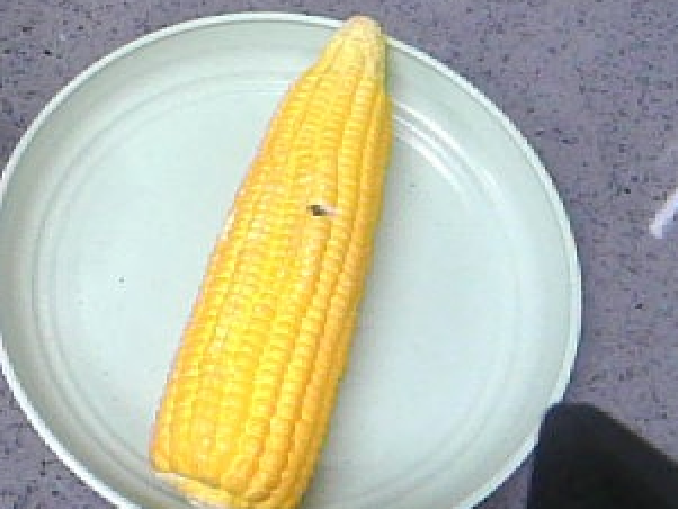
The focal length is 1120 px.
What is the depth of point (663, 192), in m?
0.42
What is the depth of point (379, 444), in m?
0.36
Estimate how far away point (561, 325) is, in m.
0.36
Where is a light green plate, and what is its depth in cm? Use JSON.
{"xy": [120, 181], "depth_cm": 39.8}
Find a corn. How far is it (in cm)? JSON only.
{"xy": [260, 361], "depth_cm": 32.8}
